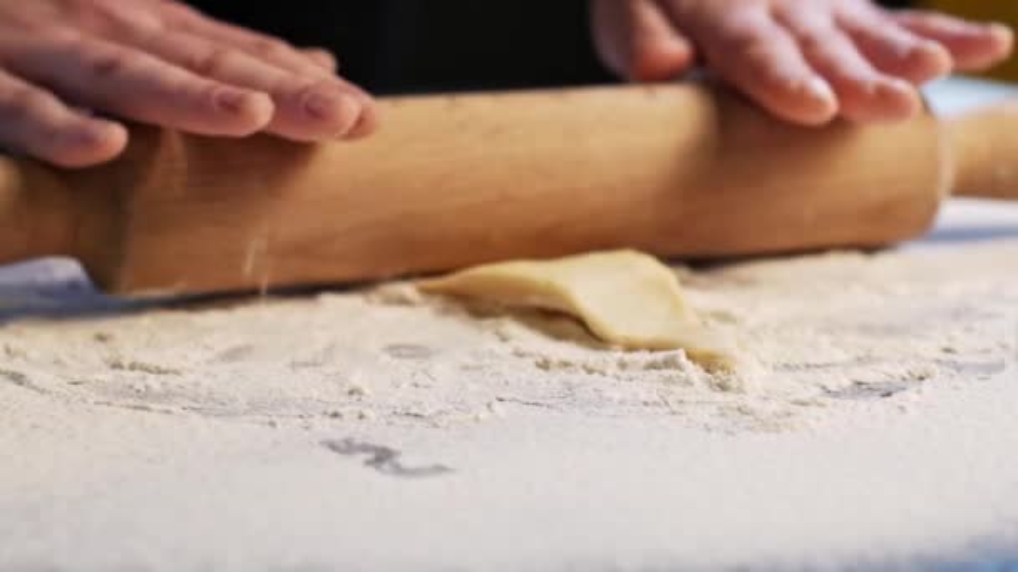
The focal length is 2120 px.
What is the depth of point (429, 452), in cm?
53.7
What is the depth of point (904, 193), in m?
0.75
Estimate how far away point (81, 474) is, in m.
0.52
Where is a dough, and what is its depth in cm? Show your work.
Location: (600, 301)
Opposite edges: (422, 281), (727, 342)
Apparent span = sqrt((727 - 422)^2 + (342 - 281)^2) = 311 px
Actual span ≈ 9.5 cm
Distance from the camera = focal length * actual span / apparent span = 2120 * 9.5 / 311 = 64.8 cm
